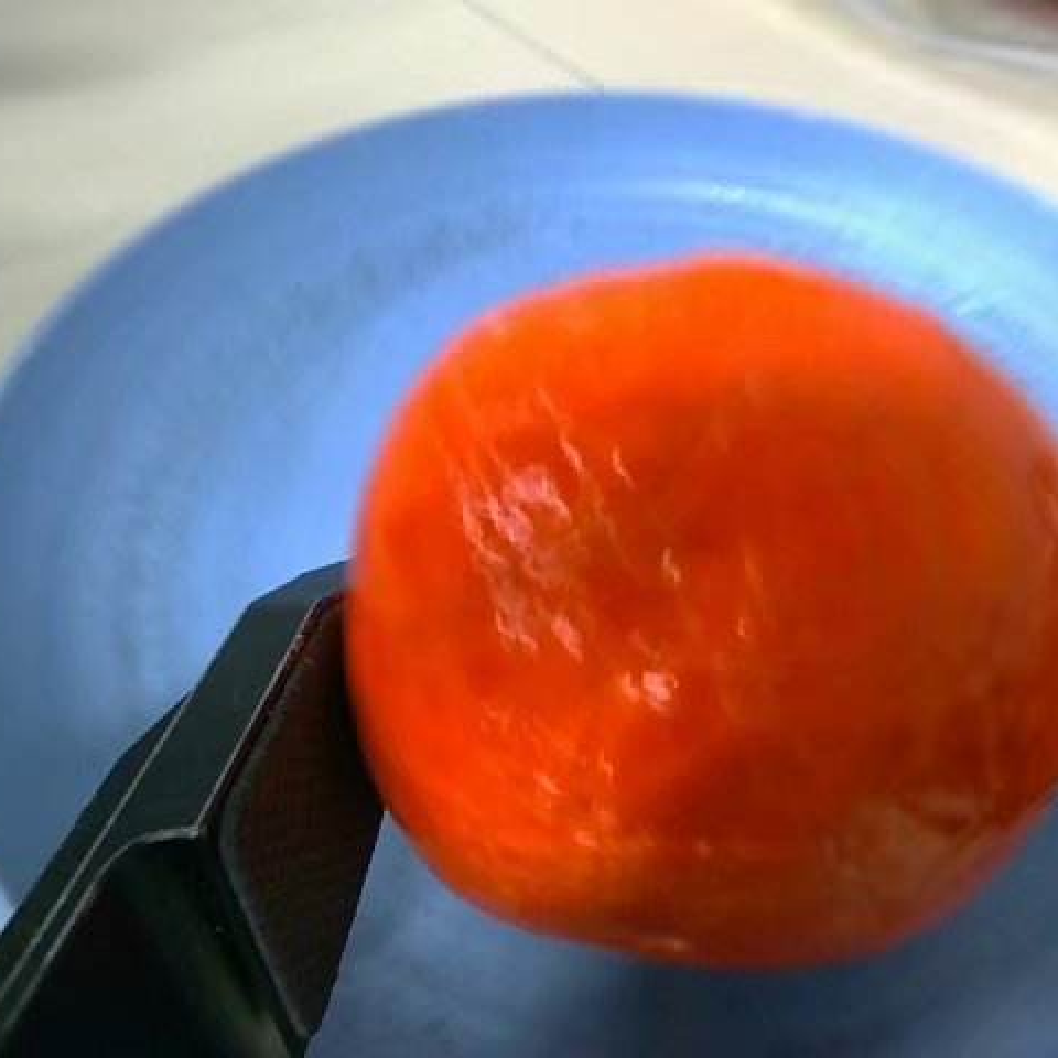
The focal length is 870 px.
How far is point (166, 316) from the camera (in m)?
0.151
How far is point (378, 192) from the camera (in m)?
0.181
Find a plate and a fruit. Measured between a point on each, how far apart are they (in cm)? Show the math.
Plate: at (164, 483), depth: about 13.5 cm
Fruit: at (713, 609), depth: about 6.3 cm
Difference across the image: about 7.7 cm
Depth difference = 13.5 - 6.3 = 7.2 cm
Straight-line distance = sqrt(difference across the image^2 + depth difference^2) = sqrt(7.7^2 + 7.2^2) = 10.5 cm
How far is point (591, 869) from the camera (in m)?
0.063
